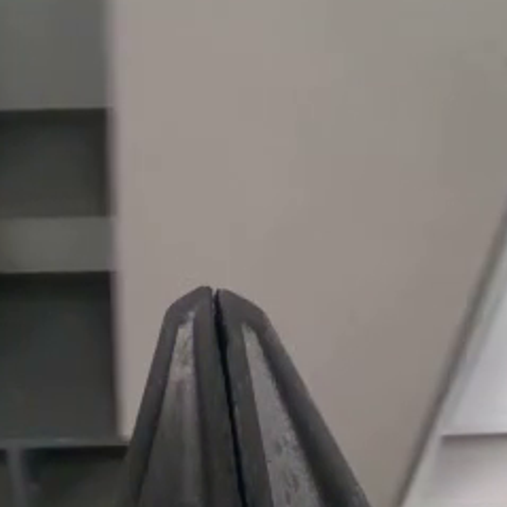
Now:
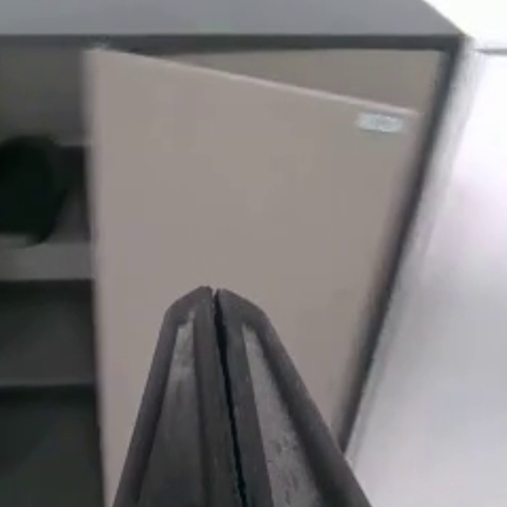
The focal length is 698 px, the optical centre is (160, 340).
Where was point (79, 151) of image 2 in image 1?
out of view
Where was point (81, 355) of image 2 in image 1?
[79, 184]
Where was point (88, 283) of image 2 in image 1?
[88, 110]
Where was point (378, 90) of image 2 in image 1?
out of view
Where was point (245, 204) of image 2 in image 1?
out of view
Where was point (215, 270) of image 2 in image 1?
out of view
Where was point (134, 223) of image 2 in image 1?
out of view
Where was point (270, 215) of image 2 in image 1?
out of view
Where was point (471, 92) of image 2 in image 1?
out of view
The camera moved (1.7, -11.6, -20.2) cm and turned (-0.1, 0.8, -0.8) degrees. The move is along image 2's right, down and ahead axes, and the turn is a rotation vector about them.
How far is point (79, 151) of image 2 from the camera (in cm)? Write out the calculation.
Match in image 1: out of view, so can't triangulate
Estimated depth ≈ 58.7 cm
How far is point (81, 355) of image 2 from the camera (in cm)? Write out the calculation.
Match in image 1: (79, 184)
Lens distortion: small
With the camera's turn undone = (79, 184) rotated by (0.1, -0.8, 0.8) degrees = (71, 181)
Shift in y = 181 - 355 = -174 px
Pixels from centre = 181 - 340 = -159 px
Depth = (focal length × move down - pixels from centre × move ahead) / shift = (698 × (-11.6) - (-159) × (-20.2)) / (-174) = (-8096.8 - 3211.8) / (-174) = -11308.6 / (-174) = 65.0 cm
